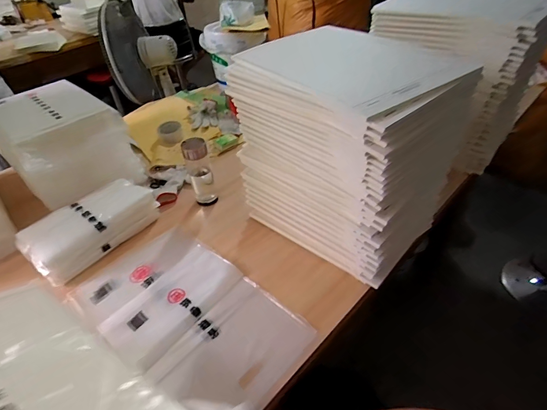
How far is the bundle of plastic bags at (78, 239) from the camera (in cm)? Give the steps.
Edge pixels: (31, 264), (147, 187)
True span: about 35.4 cm
Apparent span = sqrt((147 - 31)^2 + (264 - 187)^2) = 139 px
Focal length: about 340 px
Distance = focal length * true span / apparent span = 340 * 35.4 / 139 = 86.6 cm
